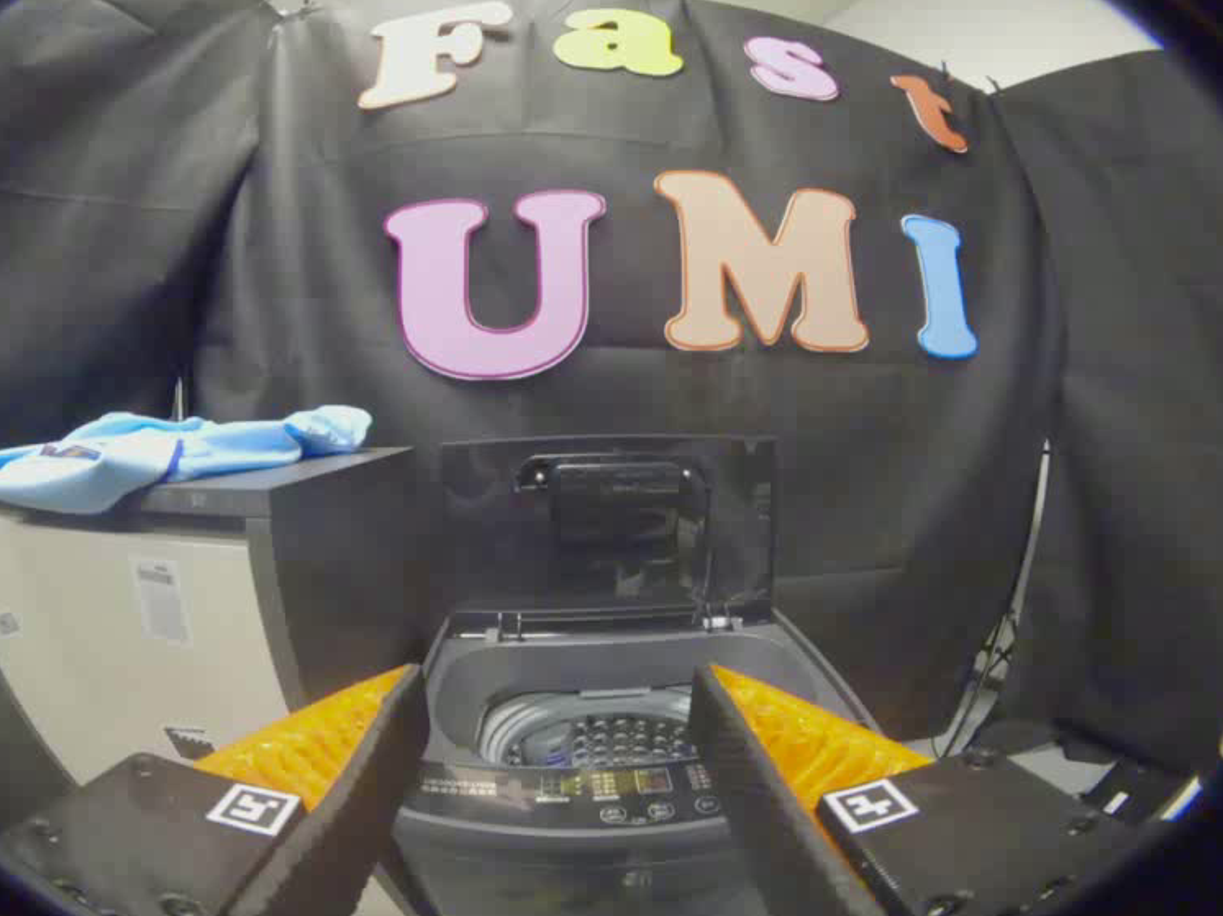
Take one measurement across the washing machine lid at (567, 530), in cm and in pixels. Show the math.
Actual span ≈ 33.7 cm
Opposite edges: (447, 536), (772, 521)
Span in the image = √((772 - 447)² + (536 - 521)²) = 325 px
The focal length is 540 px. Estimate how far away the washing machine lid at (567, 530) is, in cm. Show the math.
Depth = focal length · actual span / span in the image = 540 · 33.7 / 325 = 56.0 cm
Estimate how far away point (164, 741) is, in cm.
24.6
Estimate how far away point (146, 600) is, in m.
0.231
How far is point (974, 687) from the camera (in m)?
0.882
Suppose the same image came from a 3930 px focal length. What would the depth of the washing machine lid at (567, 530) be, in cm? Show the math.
Depth = focal length · actual span / span in the image = 3930 · 33.7 / 325 = 407.5 cm
